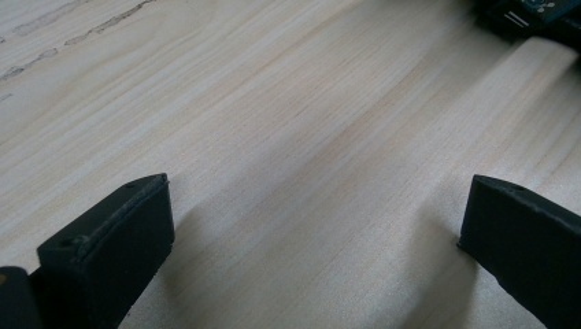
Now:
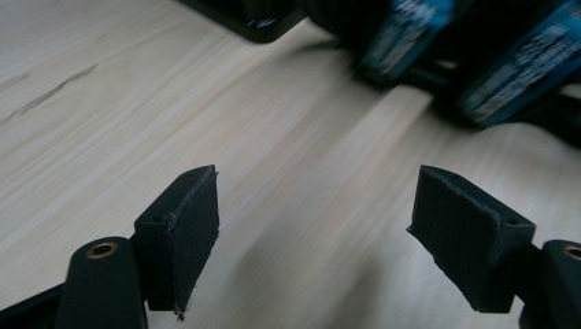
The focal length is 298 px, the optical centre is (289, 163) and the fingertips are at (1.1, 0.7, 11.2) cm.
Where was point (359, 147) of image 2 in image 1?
[488, 103]
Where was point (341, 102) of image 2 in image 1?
[464, 49]
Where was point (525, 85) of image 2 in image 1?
out of view
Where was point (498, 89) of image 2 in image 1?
out of view
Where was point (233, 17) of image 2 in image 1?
out of view
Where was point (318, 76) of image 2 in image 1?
[434, 17]
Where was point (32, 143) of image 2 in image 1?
[110, 63]
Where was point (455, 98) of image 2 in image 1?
out of view
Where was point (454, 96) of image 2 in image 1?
out of view
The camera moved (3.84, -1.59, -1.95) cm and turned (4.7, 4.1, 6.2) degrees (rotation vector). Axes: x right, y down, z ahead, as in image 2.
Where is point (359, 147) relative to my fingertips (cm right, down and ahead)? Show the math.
Same point in image 1: (488, 103)
Lens distortion: small
Corrected for the turn = (488, 103) rotated by (-4.7, -4.1, -6.2) degrees = (450, 111)
Disparity in x = 450 - 359 = 91 px
Pixels from centre = 450 - 289 = 161 px
Depth = (focal length * move right - pixels from centre * move ahead) / disparity = (298 * 3.84 - 161 * (-1.95)) / 91 = (1144.32 - (-313.95)) / 91 = 1458.27 / 91 = 16.0 cm
Right of the camera = (x - centre x) * depth / focal length = (359 - 289) * 16.0 / 298 = 3.8 cm
Down from the camera = (y - centre y) * depth / focal length = (147 - 163) * 16.0 / 298 = -0.9 cm
Offset = (right, down, depth) - fingertips = (3.8, -0.9, 16.0) - (1.1, 0.7, 11.2) = (2.7, -1.6, 4.8) cm
Would the fingertips close on that exact spot? no
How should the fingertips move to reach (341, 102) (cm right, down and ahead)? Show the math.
Same point in image 1: (464, 49)
Lens distortion: small
Corrected for the turn = (464, 49) rotated by (-4.7, -4.1, -6.2) degrees = (421, 64)
Disparity in x = 421 - 341 = 80 px
Pixels from centre = 421 - 289 = 132 px
Depth = (focal length * move right - pixels from centre * move ahead) / disparity = (298 * 3.84 - 132 * (-1.95)) / 80 = (1144.32 - (-257.4)) / 80 = 1401.72 / 80 = 17.5 cm
Right of the camera = (x - centre x) * depth / focal length = (341 - 289) * 17.5 / 298 = 3.1 cm
Down from the camera = (y - centre y) * depth / focal length = (102 - 163) * 17.5 / 298 = -3.6 cm
Offset = (right, down, depth) - fingertips = (3.1, -3.6, 17.5) - (1.1, 0.7, 11.2) = (2.0, -4.3, 6.3) cm
Would the fingertips close on that exact spot? no
